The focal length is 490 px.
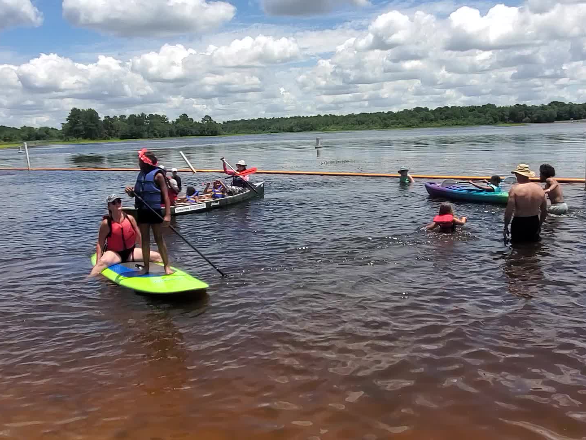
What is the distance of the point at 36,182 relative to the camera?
30412 mm

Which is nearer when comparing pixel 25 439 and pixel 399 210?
pixel 25 439

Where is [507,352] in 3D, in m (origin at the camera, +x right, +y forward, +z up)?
(2.54, 5.84, -1.57)

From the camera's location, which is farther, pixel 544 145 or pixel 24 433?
pixel 544 145

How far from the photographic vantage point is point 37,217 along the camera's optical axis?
55.7 ft

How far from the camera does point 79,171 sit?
1459 inches

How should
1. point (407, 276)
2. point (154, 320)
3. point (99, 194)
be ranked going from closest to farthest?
point (154, 320)
point (407, 276)
point (99, 194)

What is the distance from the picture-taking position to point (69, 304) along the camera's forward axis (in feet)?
26.1

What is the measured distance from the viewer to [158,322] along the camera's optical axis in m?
7.18

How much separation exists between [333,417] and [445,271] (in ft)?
16.6

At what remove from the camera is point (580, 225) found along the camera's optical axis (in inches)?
490

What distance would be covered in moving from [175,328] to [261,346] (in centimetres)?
144

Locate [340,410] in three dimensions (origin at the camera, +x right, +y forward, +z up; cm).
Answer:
(46, 478, -186)

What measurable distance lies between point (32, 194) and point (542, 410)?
2493cm

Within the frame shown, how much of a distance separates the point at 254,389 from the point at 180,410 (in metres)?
0.79

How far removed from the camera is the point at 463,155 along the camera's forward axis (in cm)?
3927

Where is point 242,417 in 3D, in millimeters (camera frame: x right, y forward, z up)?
(-493, 4737, -1919)

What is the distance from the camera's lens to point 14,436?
4552 millimetres

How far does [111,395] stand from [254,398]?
156cm

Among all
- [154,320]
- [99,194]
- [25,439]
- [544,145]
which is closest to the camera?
[25,439]

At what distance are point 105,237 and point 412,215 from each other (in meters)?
9.16

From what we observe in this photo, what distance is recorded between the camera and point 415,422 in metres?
4.58

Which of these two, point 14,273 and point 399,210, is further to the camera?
point 399,210
